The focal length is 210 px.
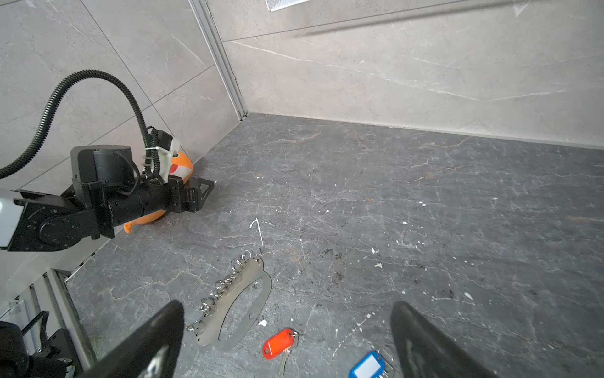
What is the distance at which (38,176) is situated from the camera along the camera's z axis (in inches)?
19.12

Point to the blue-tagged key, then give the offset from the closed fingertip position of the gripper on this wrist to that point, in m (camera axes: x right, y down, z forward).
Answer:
[367,364], offset (0.098, 0.151, 0.164)

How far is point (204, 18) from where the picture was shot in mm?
674

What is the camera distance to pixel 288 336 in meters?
0.30

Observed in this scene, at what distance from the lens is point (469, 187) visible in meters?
0.38

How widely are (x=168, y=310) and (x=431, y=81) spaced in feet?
1.93

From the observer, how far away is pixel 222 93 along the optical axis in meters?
0.81

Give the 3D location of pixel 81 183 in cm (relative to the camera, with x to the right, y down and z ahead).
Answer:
(-29.5, -0.9, 30.1)

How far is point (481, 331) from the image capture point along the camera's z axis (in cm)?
25.5

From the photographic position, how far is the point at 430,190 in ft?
1.30

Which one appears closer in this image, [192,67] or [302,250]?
[302,250]

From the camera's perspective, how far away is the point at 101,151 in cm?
30.9

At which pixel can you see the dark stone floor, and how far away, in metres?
[425,196], 0.393 metres

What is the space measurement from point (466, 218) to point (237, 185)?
0.48 m

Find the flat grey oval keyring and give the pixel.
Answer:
(243, 304)

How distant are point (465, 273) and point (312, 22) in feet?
1.90

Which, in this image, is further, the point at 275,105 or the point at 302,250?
the point at 275,105

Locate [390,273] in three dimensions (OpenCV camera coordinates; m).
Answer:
(0.156, 0.120, 0.323)

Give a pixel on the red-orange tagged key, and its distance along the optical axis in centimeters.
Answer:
(279, 343), 29.8 centimeters

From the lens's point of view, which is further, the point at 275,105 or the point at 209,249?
the point at 275,105

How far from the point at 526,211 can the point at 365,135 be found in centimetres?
32.6
